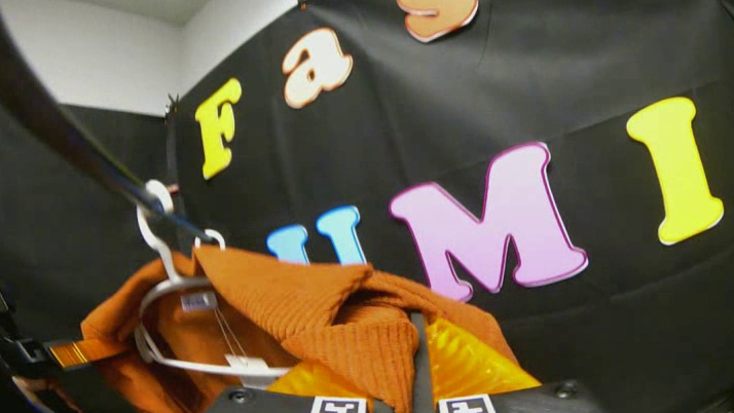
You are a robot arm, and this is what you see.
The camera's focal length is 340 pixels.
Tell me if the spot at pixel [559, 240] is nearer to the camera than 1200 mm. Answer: yep
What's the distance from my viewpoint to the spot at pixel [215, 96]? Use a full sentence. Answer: From the lens, the spot at pixel [215, 96] is about 1043 mm away.
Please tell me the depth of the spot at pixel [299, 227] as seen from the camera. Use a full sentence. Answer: The scene depth at the spot at pixel [299, 227] is 829 mm.
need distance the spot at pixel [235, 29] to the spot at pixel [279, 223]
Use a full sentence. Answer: Taking depth into account, the spot at pixel [235, 29] and the spot at pixel [279, 223] are 1393 mm apart.
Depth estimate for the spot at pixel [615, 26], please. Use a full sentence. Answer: The spot at pixel [615, 26] is at a depth of 415 mm.
